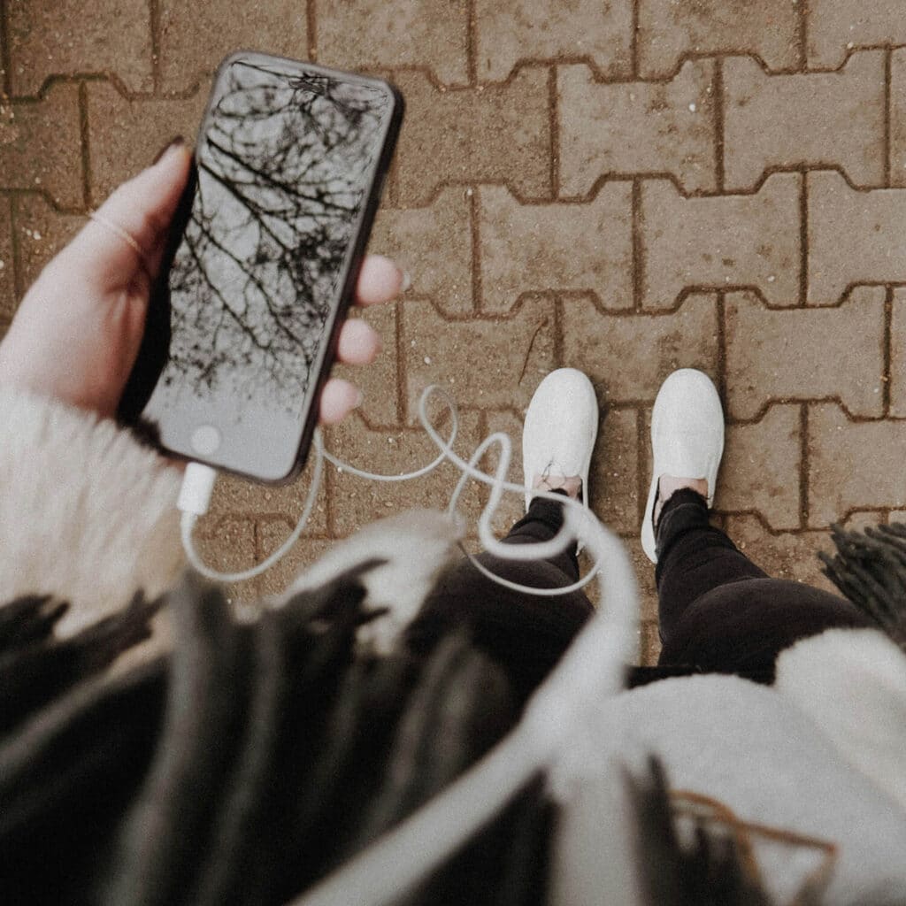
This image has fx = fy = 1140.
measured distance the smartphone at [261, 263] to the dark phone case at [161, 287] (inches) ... 1.4
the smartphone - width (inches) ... 2.5
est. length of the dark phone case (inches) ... 5.5
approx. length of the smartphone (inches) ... 5.4
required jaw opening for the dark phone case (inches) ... 2.5
